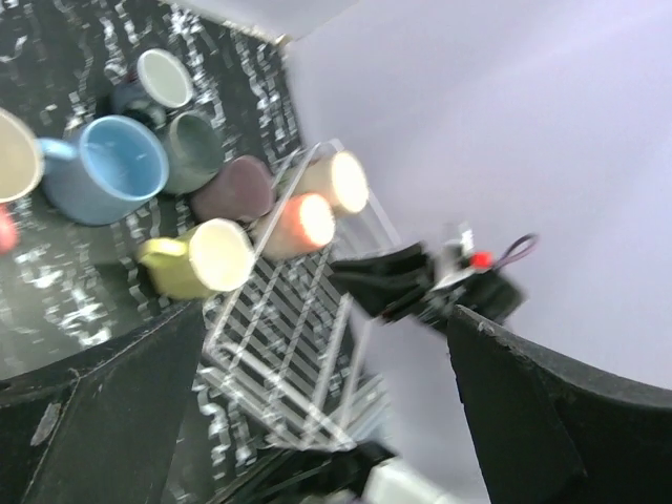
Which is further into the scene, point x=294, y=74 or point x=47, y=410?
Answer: Measured from the camera, the farther of point x=294, y=74 and point x=47, y=410 is point x=294, y=74.
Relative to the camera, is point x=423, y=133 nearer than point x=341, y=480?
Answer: No
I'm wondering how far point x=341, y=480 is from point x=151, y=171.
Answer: Measured point to point, point x=151, y=171 and point x=341, y=480 are 48.1 cm apart.
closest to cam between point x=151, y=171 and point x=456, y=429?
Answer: Point x=151, y=171 and point x=456, y=429 differ in depth, and the closer of them is point x=151, y=171.
